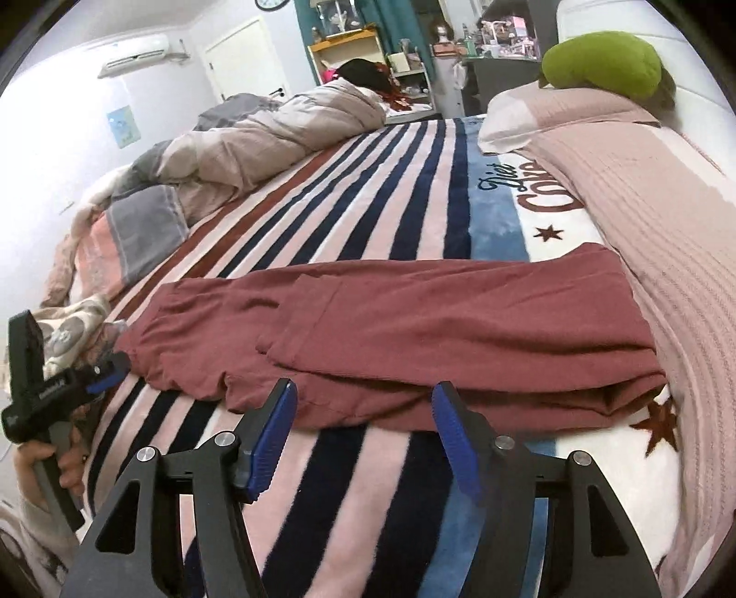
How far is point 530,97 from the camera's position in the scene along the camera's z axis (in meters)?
0.437

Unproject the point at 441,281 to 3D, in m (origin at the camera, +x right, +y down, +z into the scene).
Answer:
(0.069, -0.027, 0.232)

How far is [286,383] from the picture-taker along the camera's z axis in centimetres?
10.8

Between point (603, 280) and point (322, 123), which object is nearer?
point (603, 280)

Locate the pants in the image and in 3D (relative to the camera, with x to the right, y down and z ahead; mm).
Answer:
(414, 322), at (41, 7, 215)

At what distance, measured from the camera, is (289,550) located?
0.126 m

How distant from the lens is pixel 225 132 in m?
0.615

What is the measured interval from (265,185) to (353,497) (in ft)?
2.644

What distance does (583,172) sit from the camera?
26.6cm

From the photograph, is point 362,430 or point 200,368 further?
point 200,368

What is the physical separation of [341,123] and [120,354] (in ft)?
3.172

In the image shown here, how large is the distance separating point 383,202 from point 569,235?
286 mm

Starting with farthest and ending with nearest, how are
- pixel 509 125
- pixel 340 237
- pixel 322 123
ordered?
pixel 322 123 > pixel 509 125 > pixel 340 237

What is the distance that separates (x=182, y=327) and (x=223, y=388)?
0.466 ft

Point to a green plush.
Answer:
[602,60]

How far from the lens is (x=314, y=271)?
29.7cm

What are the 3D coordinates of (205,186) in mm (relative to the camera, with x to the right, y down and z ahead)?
(-435, -357, 653)

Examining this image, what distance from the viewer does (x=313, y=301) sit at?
0.880 ft

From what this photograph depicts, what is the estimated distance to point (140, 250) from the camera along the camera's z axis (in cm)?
52.3

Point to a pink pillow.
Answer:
(643, 207)

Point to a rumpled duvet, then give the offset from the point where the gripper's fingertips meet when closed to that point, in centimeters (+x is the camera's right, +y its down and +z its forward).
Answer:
[257, 138], offset (-29.9, -54.4, 54.0)
